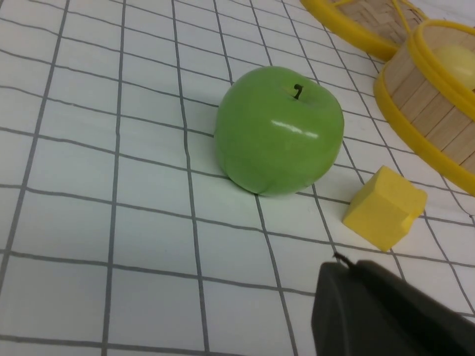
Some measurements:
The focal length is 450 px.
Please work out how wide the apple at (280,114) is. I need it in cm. 7.5 centimeters
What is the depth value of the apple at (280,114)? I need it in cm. 24.9 centimeters
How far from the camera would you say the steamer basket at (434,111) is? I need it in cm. 38.7 centimeters
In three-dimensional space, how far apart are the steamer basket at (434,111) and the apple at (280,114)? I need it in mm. 217 millimeters
